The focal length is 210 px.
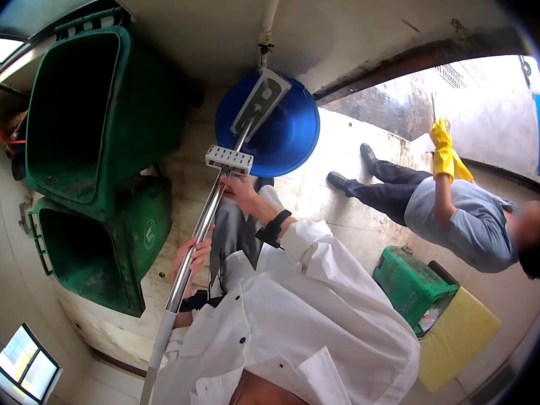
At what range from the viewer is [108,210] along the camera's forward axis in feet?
1.66

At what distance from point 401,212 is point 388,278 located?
3.322 ft

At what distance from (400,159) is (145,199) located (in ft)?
6.63

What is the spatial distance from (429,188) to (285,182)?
3.422 feet

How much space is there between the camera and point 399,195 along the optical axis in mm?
886

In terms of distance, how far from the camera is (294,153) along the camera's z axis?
3.640 feet

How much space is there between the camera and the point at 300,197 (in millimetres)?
1596

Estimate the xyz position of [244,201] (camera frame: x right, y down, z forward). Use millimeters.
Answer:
(-67, -1, 539)

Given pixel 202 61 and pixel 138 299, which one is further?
pixel 202 61

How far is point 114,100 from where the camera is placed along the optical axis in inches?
15.27

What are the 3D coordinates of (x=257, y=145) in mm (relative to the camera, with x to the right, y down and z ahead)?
(-79, -390, 1368)

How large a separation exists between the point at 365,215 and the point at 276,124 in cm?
109.4

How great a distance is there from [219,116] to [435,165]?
967mm

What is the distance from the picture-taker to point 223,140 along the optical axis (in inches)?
37.03

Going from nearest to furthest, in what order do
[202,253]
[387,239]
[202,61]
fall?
[202,253], [202,61], [387,239]

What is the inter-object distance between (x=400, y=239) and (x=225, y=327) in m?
2.19

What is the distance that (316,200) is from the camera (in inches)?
65.45

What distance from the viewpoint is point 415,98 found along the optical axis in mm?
1487

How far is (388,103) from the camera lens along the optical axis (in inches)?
56.71

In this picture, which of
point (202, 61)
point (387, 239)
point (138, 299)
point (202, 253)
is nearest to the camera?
point (202, 253)

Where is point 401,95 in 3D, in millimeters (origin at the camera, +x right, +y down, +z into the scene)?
(1262, -988, 1452)

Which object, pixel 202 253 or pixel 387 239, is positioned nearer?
pixel 202 253
